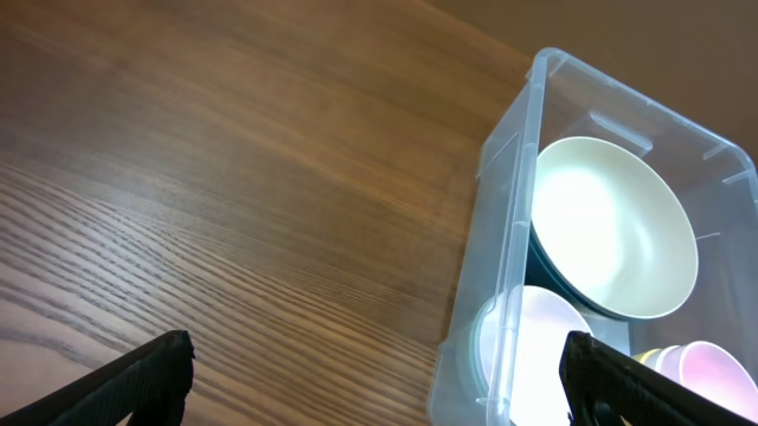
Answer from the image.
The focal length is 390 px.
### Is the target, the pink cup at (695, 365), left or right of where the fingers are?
Right

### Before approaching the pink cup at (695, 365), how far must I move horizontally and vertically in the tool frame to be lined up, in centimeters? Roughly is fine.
Right 23 cm / down 15 cm

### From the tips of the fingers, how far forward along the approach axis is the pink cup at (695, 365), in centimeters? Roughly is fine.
13 cm

